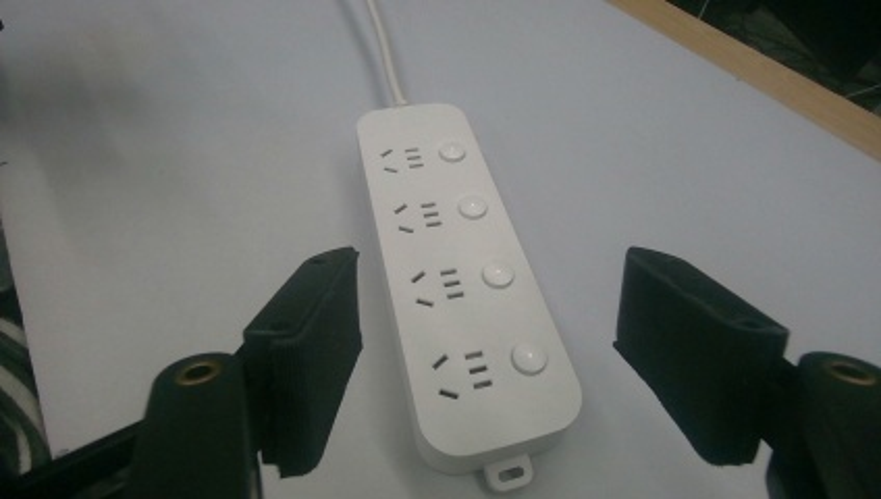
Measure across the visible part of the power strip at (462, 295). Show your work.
Real span ≈ 6.5 cm
Edges: (393, 309), (534, 282)
Span in pixels = √((534 − 393)² + (309 − 282)²) = 144 px
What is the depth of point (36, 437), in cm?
18.7
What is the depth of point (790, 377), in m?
0.067
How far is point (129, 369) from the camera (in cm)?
20.7
